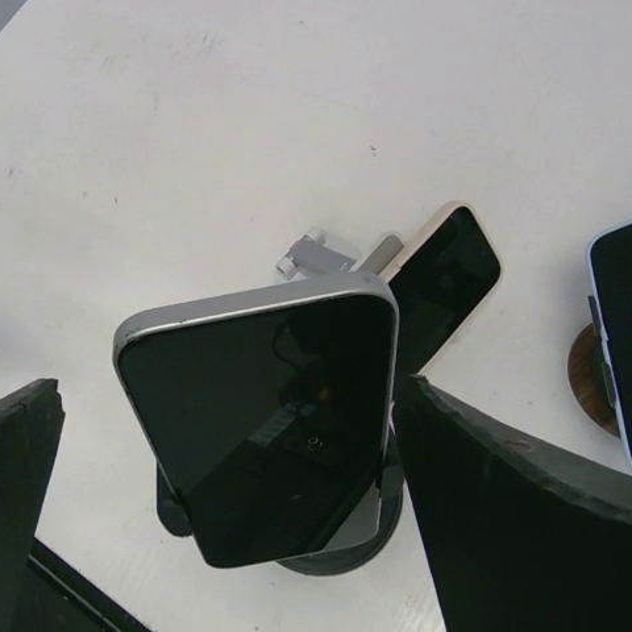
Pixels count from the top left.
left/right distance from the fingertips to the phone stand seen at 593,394 23.6 centimetres to the right
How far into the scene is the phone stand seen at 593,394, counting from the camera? 37.0 centimetres
